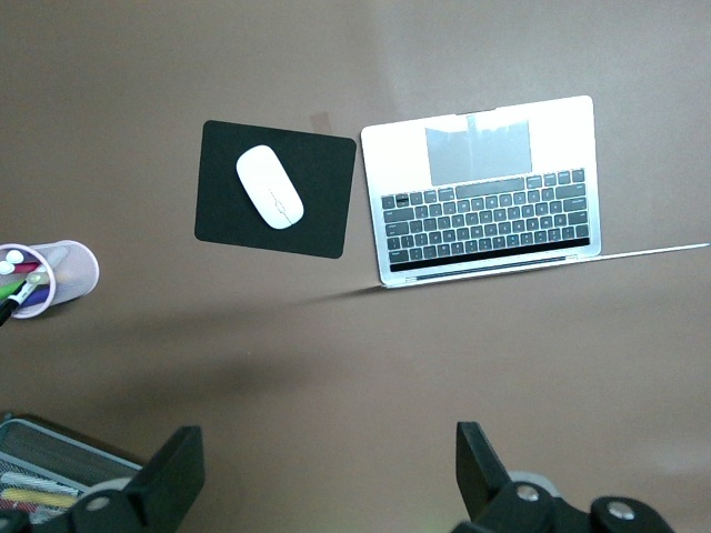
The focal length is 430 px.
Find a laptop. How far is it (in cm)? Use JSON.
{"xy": [484, 193], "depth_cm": 57.0}
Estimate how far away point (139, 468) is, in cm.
60.8
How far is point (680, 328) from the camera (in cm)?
59.7
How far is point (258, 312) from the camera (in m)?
0.61
